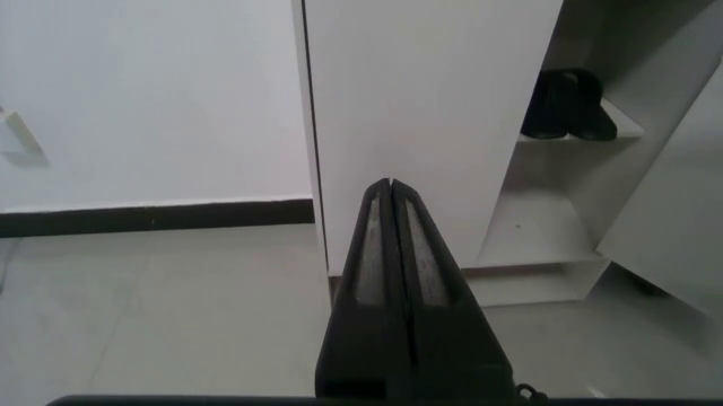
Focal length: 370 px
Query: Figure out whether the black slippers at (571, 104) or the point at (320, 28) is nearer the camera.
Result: The point at (320, 28).
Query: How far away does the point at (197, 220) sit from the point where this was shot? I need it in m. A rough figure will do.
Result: 0.78 m.
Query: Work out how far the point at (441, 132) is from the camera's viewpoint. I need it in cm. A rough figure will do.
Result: 40 cm.
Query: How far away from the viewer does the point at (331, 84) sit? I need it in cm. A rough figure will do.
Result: 35 cm.
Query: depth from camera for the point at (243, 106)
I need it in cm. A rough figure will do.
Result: 63 cm.
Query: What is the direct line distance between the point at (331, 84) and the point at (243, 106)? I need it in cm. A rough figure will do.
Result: 34 cm.
